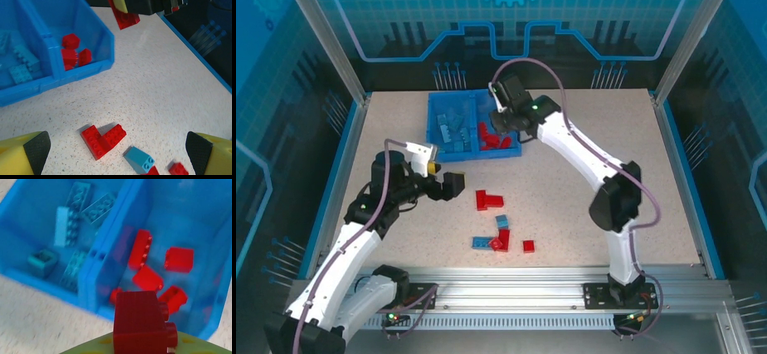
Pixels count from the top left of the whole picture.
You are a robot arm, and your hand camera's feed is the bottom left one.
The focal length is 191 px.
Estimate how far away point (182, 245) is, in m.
0.34
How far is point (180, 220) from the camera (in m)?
0.35
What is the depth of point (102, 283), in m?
0.24
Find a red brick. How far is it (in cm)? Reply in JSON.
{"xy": [143, 338], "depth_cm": 6.8}
